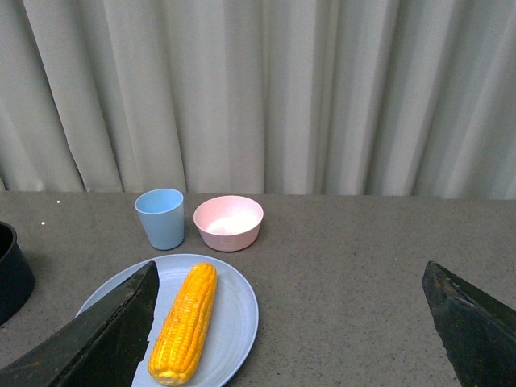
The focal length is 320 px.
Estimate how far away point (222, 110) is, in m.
0.61
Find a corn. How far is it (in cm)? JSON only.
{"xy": [180, 343], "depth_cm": 33.5}
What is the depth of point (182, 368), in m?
0.32
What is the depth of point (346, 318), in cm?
41.7
